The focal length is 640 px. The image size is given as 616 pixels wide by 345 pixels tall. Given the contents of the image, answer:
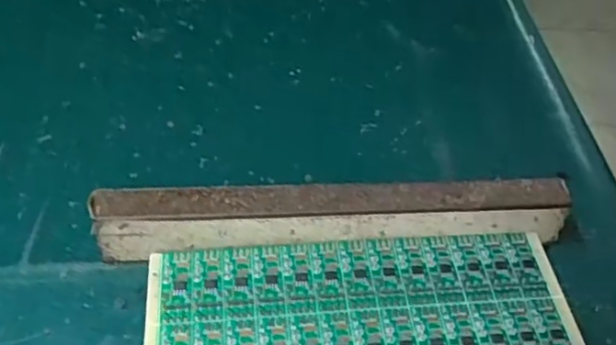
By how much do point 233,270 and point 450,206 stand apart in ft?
0.305

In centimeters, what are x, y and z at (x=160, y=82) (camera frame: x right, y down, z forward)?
(-8.3, -5.1, 35.9)

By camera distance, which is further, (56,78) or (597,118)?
(597,118)

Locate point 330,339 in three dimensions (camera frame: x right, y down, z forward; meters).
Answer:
(0.008, 0.063, 0.240)

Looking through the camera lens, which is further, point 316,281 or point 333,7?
point 333,7

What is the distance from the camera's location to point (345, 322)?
246 millimetres

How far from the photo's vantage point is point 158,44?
15.00 inches

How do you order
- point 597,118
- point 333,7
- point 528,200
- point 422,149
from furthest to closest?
point 597,118 > point 333,7 > point 422,149 > point 528,200

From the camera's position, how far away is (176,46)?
0.379 metres

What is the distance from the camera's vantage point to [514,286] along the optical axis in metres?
0.262

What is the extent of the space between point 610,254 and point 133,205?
0.211m

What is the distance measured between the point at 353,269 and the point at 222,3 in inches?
8.99

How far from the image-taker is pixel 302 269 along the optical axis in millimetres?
260

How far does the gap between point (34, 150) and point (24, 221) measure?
0.046m

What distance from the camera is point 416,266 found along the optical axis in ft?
0.868

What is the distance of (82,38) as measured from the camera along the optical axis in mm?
379

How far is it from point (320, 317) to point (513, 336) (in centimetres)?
7.5

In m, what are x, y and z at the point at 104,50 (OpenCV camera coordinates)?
(-0.118, -0.071, 0.373)

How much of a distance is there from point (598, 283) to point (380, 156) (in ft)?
0.382

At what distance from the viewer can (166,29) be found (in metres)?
0.390

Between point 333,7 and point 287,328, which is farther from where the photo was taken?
point 333,7

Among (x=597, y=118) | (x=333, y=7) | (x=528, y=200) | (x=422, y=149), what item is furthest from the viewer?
(x=597, y=118)

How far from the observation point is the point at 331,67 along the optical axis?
0.373 meters
